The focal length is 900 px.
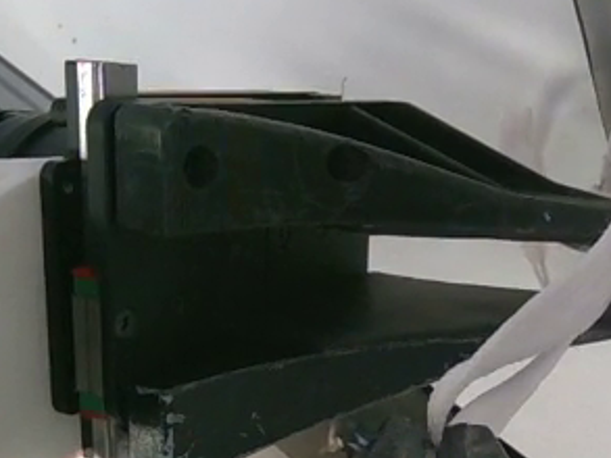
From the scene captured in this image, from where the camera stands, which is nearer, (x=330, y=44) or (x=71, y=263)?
(x=71, y=263)

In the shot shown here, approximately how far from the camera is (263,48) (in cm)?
44.8

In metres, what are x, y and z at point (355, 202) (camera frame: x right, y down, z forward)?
(0.011, -0.005, 0.189)

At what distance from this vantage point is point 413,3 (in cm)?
35.9

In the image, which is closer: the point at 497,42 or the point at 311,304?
the point at 311,304

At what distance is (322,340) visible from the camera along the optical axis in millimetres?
199

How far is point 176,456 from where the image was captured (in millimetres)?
177

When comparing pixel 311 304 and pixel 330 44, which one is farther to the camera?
pixel 330 44

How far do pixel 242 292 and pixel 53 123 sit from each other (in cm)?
6.4

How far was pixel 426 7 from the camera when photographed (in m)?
0.354

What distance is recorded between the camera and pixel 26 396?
178mm

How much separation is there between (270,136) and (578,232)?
0.076 meters

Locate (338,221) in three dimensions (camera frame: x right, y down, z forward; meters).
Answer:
(0.008, -0.001, 0.188)

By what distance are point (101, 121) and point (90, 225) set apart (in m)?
0.019

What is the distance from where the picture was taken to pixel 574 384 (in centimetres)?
36.0

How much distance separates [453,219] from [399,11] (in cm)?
19.1

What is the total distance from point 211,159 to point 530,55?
183mm

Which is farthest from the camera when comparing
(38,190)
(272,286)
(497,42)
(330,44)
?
(330,44)

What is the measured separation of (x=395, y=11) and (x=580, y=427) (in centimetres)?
18.9

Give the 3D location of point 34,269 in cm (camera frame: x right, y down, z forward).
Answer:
(-5.0, 0.8, 17.9)

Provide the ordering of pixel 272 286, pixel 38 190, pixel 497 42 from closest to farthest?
pixel 38 190
pixel 272 286
pixel 497 42

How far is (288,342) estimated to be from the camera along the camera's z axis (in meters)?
0.197

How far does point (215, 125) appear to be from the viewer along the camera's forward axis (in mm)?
174
